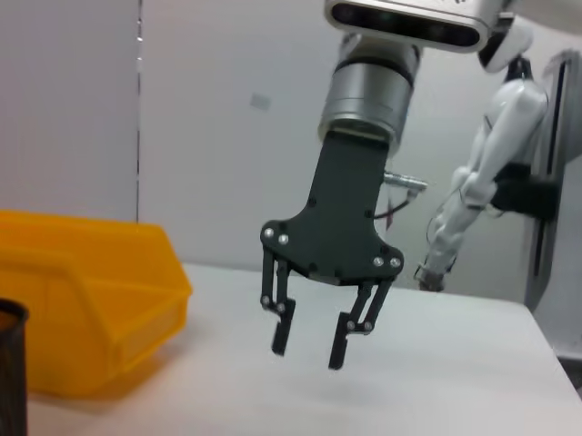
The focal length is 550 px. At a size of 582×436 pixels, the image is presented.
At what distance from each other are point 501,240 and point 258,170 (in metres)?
1.769

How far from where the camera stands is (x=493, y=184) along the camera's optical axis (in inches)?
73.49

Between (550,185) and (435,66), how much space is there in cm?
69.1

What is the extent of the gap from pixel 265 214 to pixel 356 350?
1.124 ft

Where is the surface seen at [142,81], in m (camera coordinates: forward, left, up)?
(0.870, 0.223, 0.217)

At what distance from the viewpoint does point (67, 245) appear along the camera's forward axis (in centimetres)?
55.6

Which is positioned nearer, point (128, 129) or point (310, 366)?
point (310, 366)

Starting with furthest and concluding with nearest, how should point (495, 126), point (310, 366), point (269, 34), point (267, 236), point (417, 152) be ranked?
point (417, 152) > point (495, 126) > point (269, 34) > point (310, 366) > point (267, 236)

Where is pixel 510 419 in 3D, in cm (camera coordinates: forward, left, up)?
(44.3, -17.8, -15.8)

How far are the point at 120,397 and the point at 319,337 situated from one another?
22.7cm

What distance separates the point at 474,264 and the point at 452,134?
567mm

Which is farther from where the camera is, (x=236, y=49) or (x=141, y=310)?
(x=236, y=49)

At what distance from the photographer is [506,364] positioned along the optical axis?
552 mm

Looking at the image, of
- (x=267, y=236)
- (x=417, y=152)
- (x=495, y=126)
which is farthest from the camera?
(x=417, y=152)

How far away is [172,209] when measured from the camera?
2.939 feet

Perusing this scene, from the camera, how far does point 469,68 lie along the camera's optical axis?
2230 mm

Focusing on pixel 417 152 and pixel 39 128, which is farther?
pixel 417 152

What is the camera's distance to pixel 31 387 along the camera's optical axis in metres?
0.441

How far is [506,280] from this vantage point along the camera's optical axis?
235.7 centimetres

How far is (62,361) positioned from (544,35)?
93.73 inches

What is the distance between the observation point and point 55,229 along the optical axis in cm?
55.7

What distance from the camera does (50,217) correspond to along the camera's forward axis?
1.863ft

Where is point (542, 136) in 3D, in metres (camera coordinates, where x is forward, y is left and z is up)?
(1.932, -0.888, 0.288)
